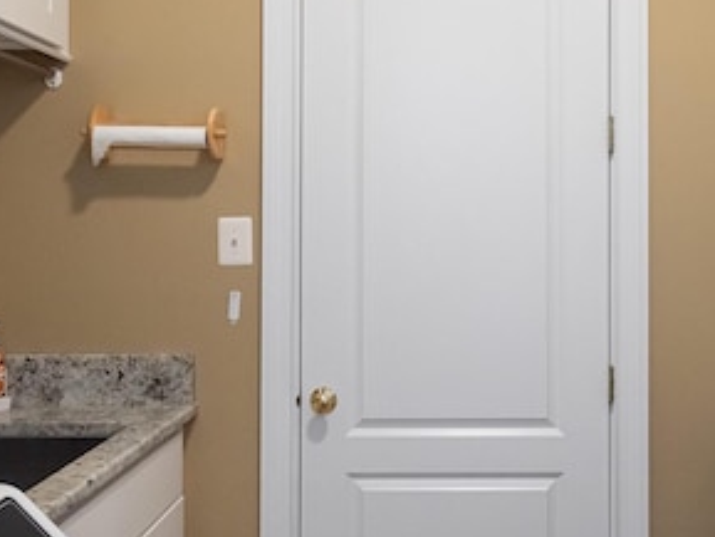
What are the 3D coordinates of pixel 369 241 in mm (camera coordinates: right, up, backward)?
(37, 68, -2235)

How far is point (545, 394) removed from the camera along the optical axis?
219cm

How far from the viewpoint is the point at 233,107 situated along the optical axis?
2.29 metres

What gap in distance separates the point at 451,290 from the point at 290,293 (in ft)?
1.32

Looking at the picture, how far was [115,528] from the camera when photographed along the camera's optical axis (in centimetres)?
180

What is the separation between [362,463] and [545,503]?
1.54ft

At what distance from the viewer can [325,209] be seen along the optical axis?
7.39 ft

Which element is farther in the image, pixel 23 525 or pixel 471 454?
pixel 471 454

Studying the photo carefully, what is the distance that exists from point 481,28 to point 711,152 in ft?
2.15

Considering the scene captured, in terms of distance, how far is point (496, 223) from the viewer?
219 cm

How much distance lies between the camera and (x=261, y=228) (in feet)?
7.45

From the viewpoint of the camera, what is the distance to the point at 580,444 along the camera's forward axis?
218 centimetres

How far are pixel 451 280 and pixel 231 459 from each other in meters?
0.71

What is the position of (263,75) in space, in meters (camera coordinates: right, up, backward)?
(-0.23, 0.48, -2.27)

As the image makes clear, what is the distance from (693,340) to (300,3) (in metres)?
1.30

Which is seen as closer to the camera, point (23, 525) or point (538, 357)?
point (23, 525)

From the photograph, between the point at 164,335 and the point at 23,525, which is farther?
the point at 164,335

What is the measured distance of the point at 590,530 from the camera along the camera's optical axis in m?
2.18

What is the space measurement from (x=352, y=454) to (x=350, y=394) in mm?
149

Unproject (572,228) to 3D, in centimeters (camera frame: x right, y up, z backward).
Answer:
(54, 10, -217)

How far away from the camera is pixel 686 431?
216cm
